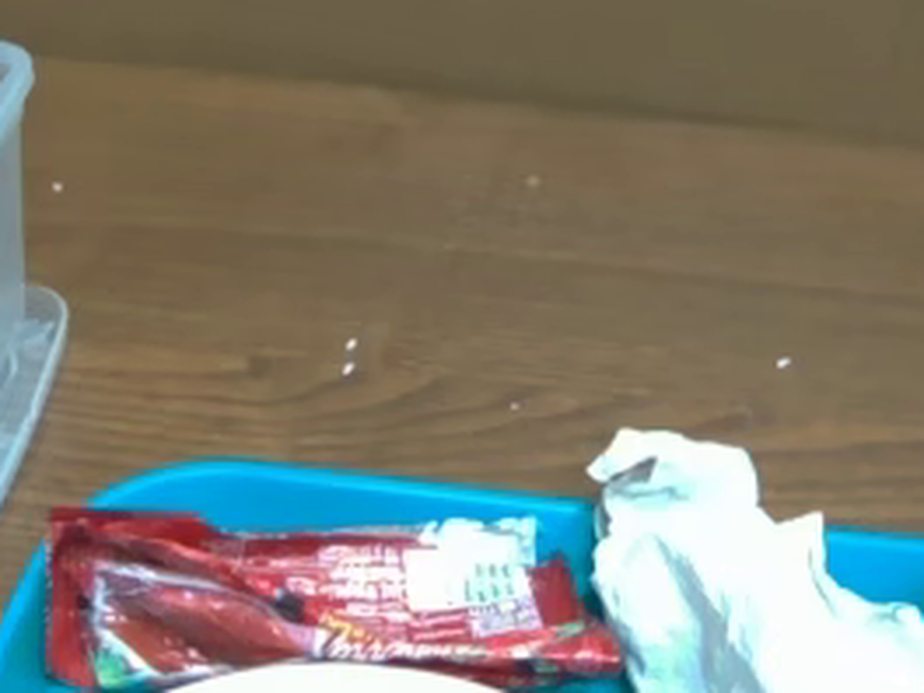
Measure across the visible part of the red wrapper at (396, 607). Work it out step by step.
Real span ≈ 13.7 cm
Edges: (51, 597), (593, 614)
Span in pixels = √((593 − 51)² + (614 − 597)²) = 542 px
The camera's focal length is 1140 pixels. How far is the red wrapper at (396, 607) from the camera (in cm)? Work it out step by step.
Distance = focal length × real span / span in pixels = 1140 × 13.7 / 542 = 28.8 cm
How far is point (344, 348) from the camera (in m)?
0.414
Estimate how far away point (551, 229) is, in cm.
50.2
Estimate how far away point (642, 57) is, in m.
0.602
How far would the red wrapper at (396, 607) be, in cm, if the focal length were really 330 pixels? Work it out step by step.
Distance = focal length × real span / span in pixels = 330 × 13.7 / 542 = 8.3 cm
